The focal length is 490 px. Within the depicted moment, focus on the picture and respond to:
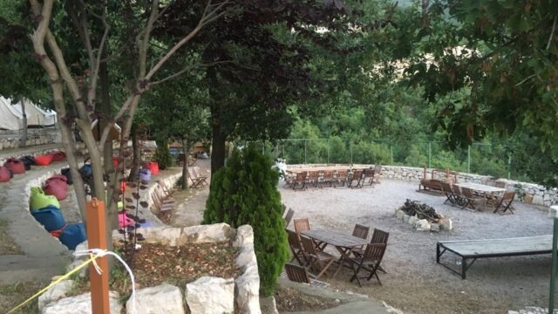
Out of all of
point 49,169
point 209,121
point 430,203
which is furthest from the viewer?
point 430,203

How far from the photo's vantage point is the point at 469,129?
15.4 feet

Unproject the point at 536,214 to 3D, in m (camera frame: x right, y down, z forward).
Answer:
(7.98, 1.77, 15.13)

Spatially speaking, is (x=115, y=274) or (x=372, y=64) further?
(x=372, y=64)

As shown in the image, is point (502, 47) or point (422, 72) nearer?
point (502, 47)

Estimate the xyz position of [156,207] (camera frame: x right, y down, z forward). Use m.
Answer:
(-3.25, 1.33, 12.95)

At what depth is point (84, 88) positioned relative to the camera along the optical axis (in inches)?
159

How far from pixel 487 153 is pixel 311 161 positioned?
882 centimetres

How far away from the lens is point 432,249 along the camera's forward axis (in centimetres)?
1095

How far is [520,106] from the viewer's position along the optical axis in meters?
4.01

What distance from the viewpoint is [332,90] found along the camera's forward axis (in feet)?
22.2

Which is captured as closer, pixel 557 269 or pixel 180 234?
pixel 180 234

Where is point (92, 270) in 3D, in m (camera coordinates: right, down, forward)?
(-0.78, 0.48, 2.05)

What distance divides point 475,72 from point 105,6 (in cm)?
397

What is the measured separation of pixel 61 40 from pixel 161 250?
122 inches

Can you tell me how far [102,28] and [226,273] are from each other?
10.8ft

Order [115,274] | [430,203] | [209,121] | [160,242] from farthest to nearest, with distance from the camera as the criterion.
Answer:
[430,203] > [209,121] > [160,242] > [115,274]

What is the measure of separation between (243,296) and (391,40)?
4.59 metres

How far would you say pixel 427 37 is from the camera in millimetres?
6609

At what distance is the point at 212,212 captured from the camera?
484 centimetres

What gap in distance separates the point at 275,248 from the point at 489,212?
41.3 feet

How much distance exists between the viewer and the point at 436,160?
25656mm

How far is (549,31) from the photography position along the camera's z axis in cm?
382
